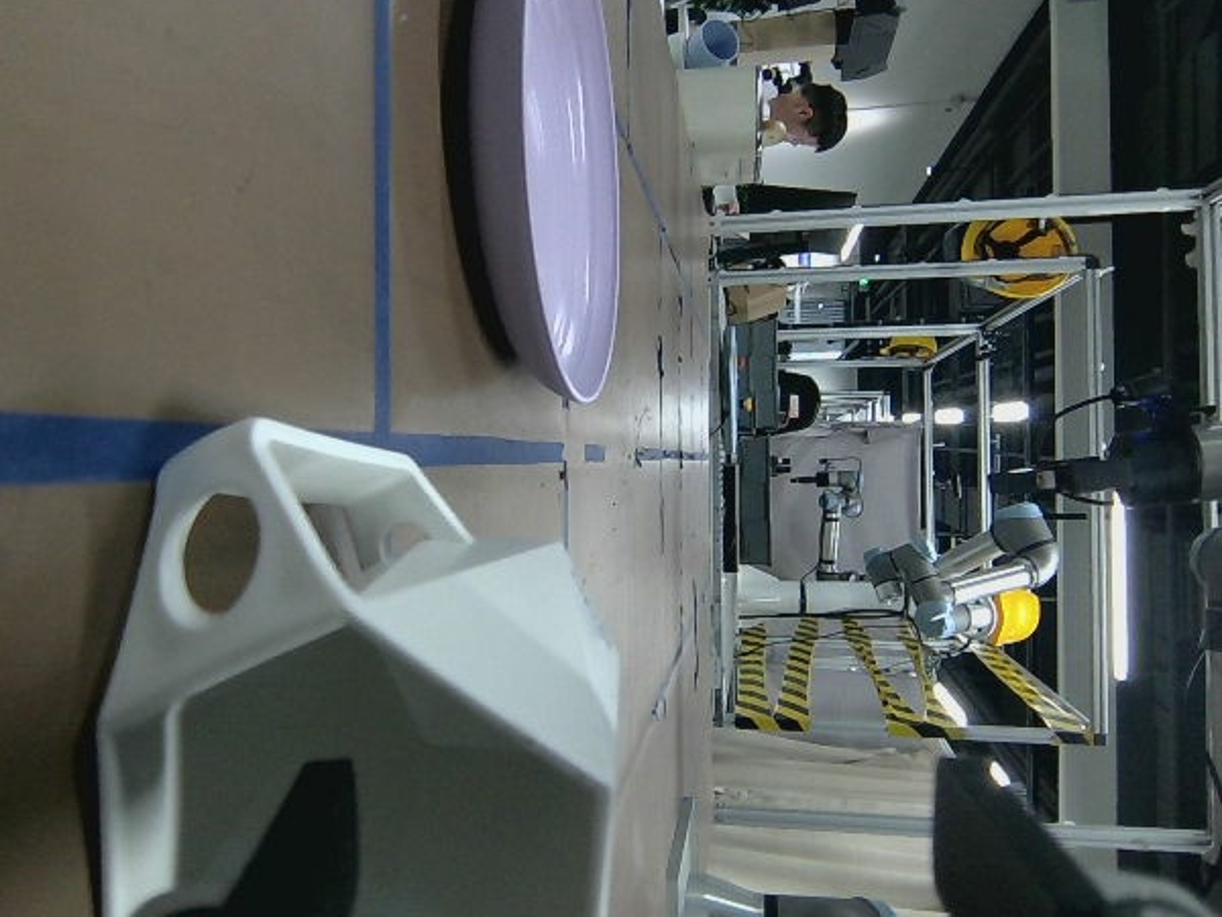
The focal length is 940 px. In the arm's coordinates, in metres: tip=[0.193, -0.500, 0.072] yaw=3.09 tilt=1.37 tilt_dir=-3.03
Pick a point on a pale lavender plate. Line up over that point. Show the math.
Pale lavender plate: at (550, 225)
Spot straight below the gripper: (230, 748)
Gap right in the image: about 0.247 m
Gap up in the image: about 0.164 m
Image right, in the arm's axes = (cos(yaw), sin(yaw)) = (cos(3.09), sin(3.09)) = (-0.999, 0.052)
Image up, in the arm's axes = (-sin(yaw), cos(yaw)) = (-0.052, -0.999)
Move = gap right * image right + gap up * image up = 0.247 * (-0.999, 0.052) + 0.164 * (-0.052, -0.999) = (-0.255, -0.151) m
Target = tip + move = (0.193, -0.500) + (-0.255, -0.151) = (-0.062, -0.651) m
Distance to move = sqrt((-0.255)^2 + (-0.151)^2) = 0.296 m
Lined up before the move (within 0.02 m)? 0.296 >= 0.02, so no
